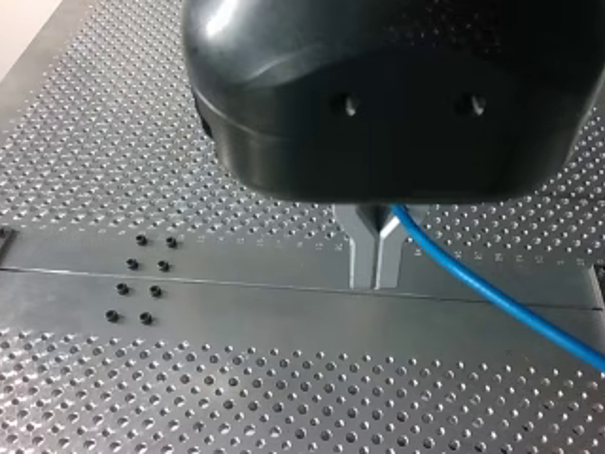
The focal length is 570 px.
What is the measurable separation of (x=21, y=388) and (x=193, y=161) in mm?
297

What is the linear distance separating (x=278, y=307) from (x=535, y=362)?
0.231m

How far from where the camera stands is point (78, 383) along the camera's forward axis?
483 millimetres

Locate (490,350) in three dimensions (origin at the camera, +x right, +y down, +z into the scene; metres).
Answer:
(0.165, 0.109, 0.493)

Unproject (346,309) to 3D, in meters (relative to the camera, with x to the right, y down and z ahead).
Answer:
(0.041, 0.076, 0.524)

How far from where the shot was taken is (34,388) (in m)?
0.480

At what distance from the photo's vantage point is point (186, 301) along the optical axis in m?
0.534

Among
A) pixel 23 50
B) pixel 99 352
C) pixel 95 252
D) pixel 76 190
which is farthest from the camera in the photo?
pixel 23 50

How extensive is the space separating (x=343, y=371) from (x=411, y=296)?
4.07 inches

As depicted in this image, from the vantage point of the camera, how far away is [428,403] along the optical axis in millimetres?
461

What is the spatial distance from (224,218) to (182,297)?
105 millimetres

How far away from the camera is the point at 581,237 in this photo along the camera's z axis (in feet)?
1.900

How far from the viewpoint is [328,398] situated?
18.35 inches

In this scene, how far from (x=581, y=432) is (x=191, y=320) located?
1.114 ft

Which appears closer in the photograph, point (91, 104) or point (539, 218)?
point (539, 218)

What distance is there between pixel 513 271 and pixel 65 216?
0.457 m

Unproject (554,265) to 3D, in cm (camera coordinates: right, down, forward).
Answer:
(24.8, 3.8, 55.4)

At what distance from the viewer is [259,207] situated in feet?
2.020

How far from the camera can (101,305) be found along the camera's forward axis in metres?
0.533

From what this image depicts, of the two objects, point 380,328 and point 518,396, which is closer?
point 518,396

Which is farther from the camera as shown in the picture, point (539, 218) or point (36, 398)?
point (539, 218)

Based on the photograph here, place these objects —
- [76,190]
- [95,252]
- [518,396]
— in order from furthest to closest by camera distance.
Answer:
[76,190]
[95,252]
[518,396]

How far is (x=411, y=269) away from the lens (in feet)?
1.816
